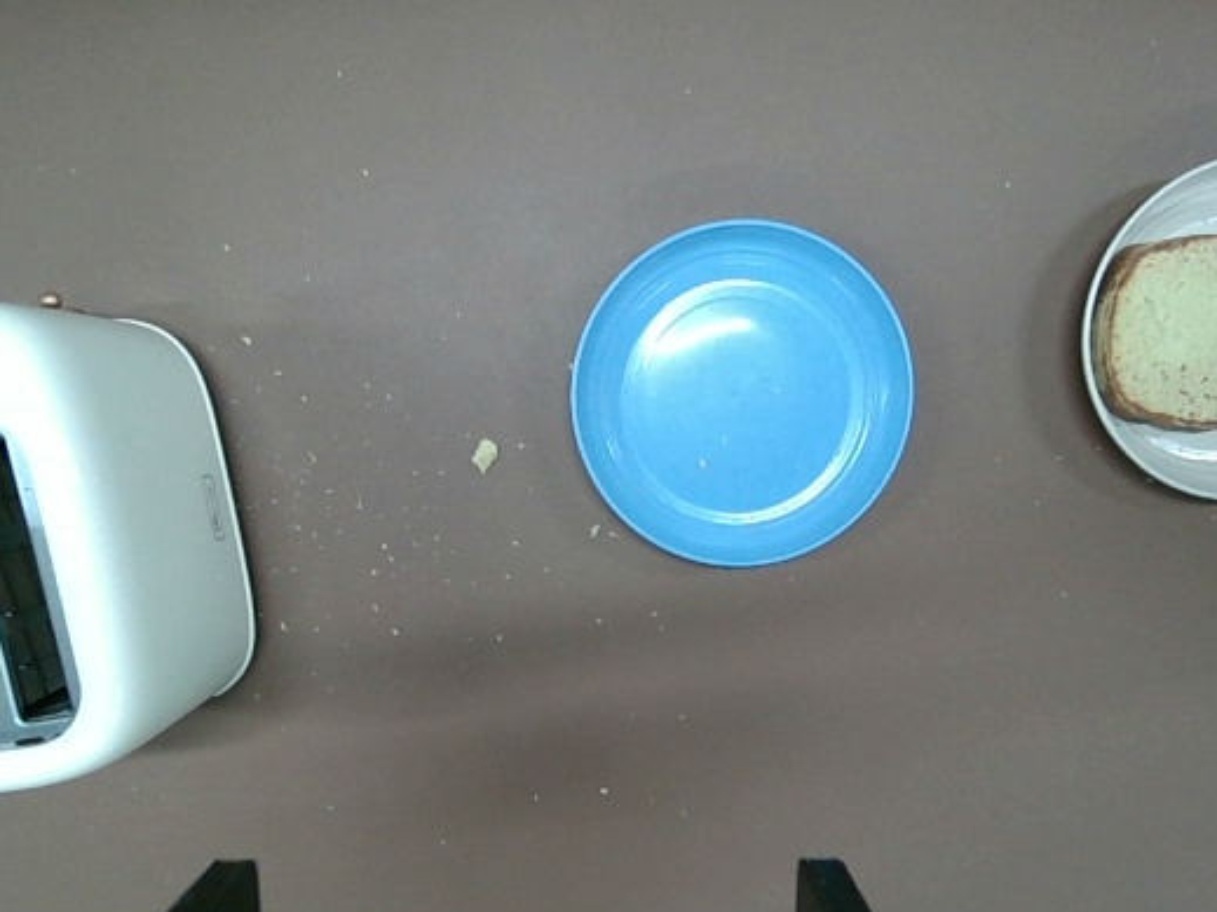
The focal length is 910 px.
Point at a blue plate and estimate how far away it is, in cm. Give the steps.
Position in the image: (746, 373)
Edges: (743, 221), (743, 566)
Size in the image = 566 - 221 = 345 px
True size ≈ 20.0 cm
Depth = focal length · true size / size in the image = 910 · 20.0 / 345 = 52.8 cm
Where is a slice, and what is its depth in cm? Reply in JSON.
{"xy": [1215, 324], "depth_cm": 52.4}
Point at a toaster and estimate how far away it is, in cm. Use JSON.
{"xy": [57, 441], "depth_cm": 39.3}
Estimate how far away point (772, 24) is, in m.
0.522
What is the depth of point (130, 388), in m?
0.447
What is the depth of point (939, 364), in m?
0.549
